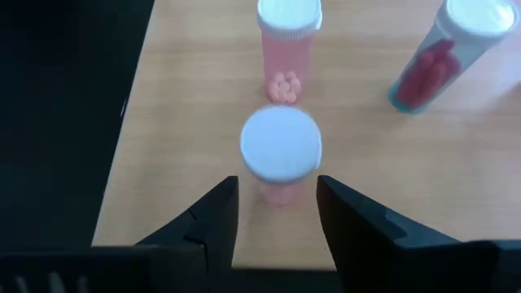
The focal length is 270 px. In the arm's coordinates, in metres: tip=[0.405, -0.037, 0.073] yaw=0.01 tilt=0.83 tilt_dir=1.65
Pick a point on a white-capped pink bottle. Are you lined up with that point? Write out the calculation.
White-capped pink bottle: at (280, 163)
Where the gripper would land if it went straight down: (284, 190)
Offset right in the image ≈ -0.002 m
Offset up in the image ≈ -0.001 m
Image right, in the arm's axes = (cos(yaw), sin(yaw)) = (cos(0.01), sin(0.01)) = (1.000, 0.010)
Image up, in the arm's axes = (-sin(yaw), cos(yaw)) = (-0.010, 1.000)
Move = offset right * image right + offset up * image up = -0.002 * (1.000, 0.010) + (-0.001) * (-0.010, 1.000) = (-0.002, -0.001) m
Goal = tip + move = (0.405, -0.037) + (-0.002, -0.001) = (0.403, -0.038) m
Distance to move = sqrt((-0.002)^2 + (-0.001)^2) = 0.002 m
Lined up (within 0.02 m)? 0.002 < 0.02, so yes
